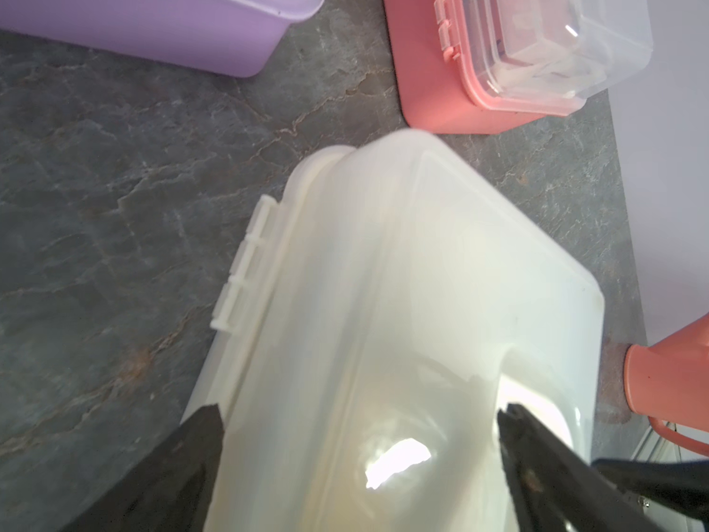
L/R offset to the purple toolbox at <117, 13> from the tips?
Left by 3.9 inches.
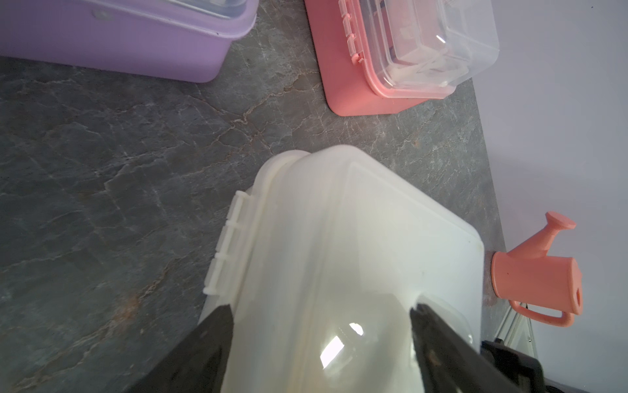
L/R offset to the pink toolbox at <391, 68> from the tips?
Right by 2.6 inches.
